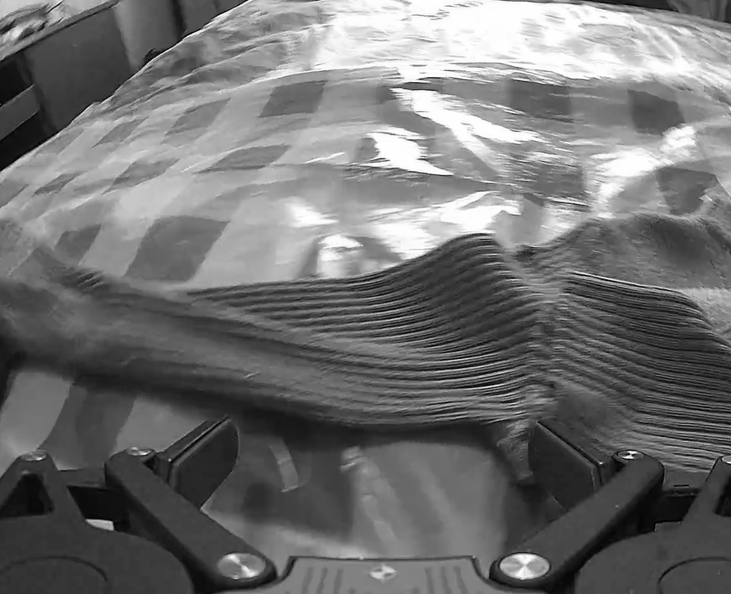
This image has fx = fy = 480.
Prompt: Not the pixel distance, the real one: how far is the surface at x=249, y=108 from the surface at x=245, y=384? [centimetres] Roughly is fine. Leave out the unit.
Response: 34

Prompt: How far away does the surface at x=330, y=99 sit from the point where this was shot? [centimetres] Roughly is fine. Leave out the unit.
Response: 40

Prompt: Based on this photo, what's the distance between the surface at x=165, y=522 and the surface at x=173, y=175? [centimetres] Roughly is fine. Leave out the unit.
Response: 33

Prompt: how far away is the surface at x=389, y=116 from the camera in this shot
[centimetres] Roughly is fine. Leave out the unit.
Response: 37

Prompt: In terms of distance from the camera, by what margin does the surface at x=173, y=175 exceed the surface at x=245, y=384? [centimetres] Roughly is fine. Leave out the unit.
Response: 17

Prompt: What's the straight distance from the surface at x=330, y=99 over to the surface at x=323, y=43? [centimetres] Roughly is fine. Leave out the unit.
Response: 25

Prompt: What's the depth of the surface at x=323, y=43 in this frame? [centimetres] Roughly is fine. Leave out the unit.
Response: 59

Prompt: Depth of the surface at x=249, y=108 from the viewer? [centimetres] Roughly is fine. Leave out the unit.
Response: 43

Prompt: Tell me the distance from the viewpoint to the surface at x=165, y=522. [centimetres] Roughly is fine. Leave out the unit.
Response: 7

